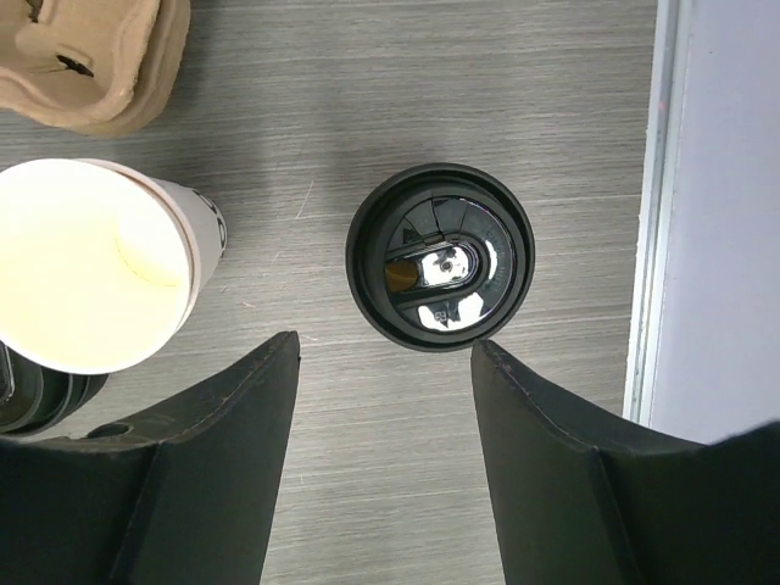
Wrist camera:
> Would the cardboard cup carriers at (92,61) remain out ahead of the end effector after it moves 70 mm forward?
yes
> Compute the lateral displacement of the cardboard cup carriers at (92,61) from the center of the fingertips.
15.8 cm left
